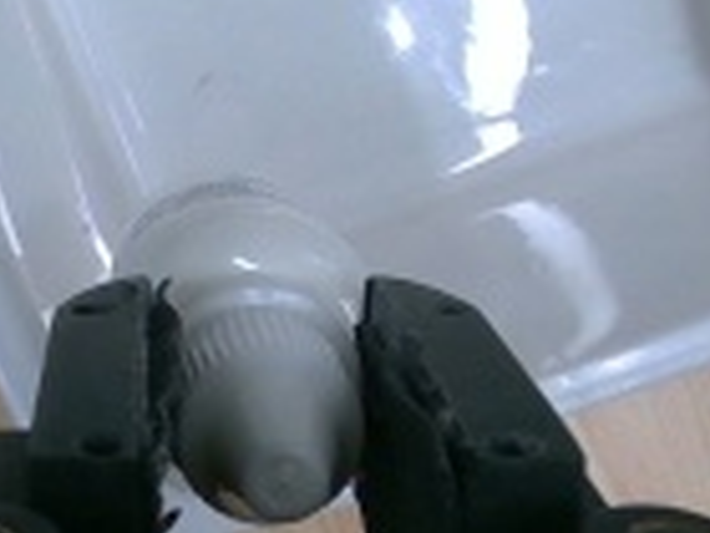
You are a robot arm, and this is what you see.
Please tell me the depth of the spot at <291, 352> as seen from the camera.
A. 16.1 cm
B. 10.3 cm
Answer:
B
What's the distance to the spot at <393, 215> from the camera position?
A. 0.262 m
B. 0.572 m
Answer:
A
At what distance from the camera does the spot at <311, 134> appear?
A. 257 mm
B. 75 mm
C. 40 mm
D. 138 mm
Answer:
A
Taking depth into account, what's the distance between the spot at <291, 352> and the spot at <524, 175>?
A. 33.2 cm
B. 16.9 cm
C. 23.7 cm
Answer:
B
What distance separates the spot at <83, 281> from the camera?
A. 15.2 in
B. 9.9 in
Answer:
B
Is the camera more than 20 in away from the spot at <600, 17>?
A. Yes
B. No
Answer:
B
